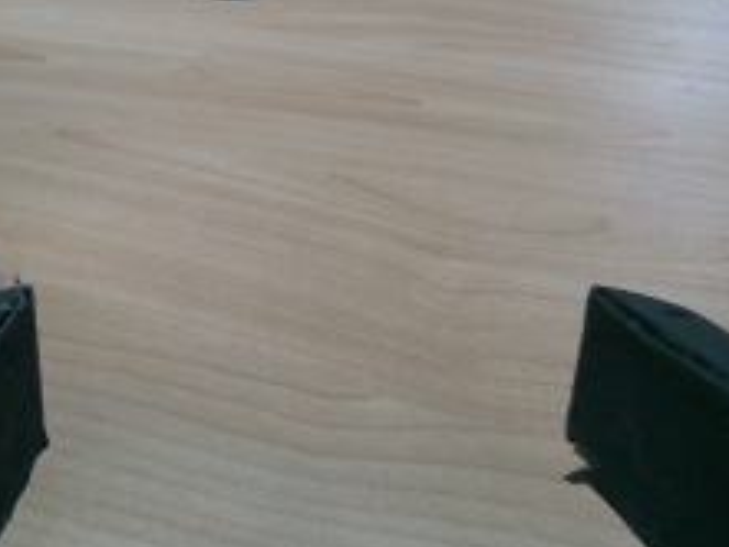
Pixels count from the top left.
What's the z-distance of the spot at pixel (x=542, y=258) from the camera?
Around 25.0 centimeters.
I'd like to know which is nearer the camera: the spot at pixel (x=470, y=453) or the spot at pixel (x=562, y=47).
The spot at pixel (x=470, y=453).
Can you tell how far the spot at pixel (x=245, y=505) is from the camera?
Around 17.9 centimeters.
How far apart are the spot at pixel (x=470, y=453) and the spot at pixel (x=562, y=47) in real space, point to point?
Around 22.4 centimeters.
